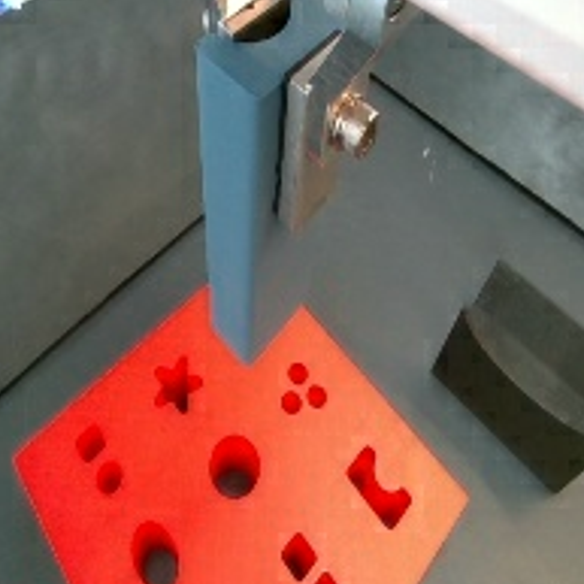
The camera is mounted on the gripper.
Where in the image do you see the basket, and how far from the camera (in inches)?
not in frame
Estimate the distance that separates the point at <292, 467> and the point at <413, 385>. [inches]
approximately 6 inches
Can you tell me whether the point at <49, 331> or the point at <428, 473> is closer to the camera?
the point at <428, 473>
